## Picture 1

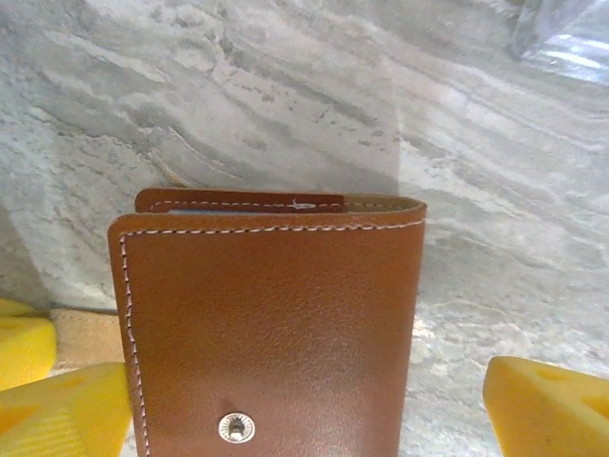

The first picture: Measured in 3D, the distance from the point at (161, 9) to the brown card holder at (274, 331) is 8 centimeters.
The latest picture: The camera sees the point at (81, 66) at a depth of 10 centimeters.
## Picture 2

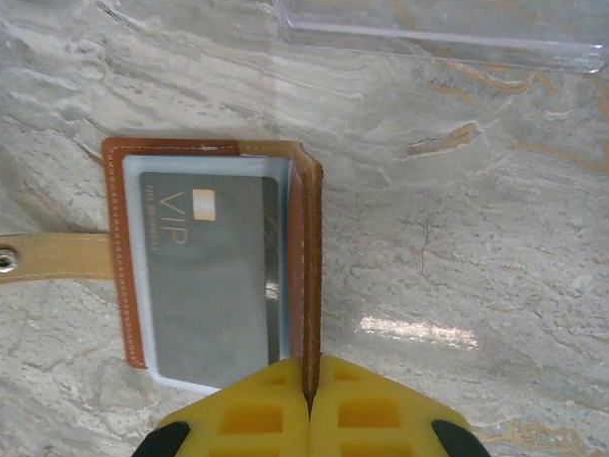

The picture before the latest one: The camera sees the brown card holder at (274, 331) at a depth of 9 centimeters.
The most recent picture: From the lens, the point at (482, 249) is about 14 centimeters away.
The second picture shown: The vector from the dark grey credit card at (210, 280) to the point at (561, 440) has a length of 15 centimeters.
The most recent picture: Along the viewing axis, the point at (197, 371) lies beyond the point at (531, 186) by 3 centimeters.
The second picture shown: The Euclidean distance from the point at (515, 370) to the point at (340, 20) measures 14 centimeters.
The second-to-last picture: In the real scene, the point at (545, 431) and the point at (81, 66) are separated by 14 centimeters, point to point.
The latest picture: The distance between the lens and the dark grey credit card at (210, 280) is 15 centimeters.
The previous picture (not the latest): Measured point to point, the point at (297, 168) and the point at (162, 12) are 5 centimeters apart.
